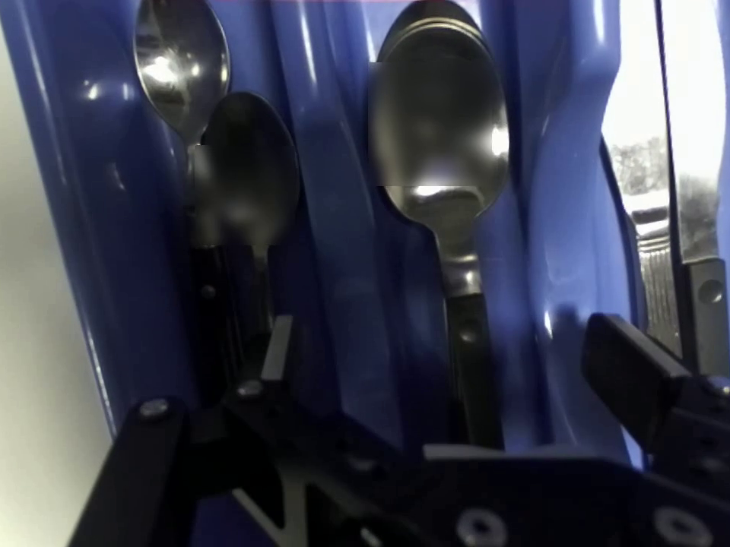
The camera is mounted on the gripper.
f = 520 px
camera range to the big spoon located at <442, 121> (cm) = 15.2
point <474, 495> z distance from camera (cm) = 7.7
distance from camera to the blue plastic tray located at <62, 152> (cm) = 12.9
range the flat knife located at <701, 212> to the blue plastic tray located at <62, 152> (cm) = 18.6
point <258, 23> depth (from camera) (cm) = 15.6
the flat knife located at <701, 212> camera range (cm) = 16.7
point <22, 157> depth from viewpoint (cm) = 17.1
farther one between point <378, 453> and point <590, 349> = point <590, 349>
